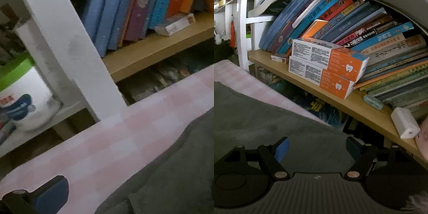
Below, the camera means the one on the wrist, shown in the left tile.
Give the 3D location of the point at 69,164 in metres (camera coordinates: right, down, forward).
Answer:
(-0.043, 0.065, 0.266)

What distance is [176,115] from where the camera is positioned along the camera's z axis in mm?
249

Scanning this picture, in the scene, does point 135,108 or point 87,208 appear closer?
point 87,208

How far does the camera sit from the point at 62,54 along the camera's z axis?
261 millimetres

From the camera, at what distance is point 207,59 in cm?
37.6

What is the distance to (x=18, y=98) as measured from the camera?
336 mm

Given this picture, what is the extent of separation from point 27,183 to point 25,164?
0.039 metres

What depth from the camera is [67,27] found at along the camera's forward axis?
249mm

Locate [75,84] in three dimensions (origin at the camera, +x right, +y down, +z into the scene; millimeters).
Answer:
(-37, -27, 285)

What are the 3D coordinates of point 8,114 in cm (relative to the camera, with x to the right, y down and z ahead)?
(-15.4, 1.0, 35.5)

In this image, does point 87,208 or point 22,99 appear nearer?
point 87,208

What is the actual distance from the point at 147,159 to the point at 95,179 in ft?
0.182

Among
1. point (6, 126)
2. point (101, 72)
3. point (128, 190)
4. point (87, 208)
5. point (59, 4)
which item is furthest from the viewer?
point (6, 126)

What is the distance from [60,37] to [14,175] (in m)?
0.190

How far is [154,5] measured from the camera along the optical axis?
334mm

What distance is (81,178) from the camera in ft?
0.792

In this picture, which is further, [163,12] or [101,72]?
[163,12]

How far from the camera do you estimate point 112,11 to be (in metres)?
0.333

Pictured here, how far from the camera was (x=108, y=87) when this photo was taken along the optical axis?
0.960ft

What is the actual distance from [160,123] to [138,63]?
95 mm

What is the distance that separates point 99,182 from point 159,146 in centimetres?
6.8

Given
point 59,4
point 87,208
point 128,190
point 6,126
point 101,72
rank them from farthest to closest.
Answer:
point 6,126 > point 101,72 > point 59,4 > point 87,208 > point 128,190

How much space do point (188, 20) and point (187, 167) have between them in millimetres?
239
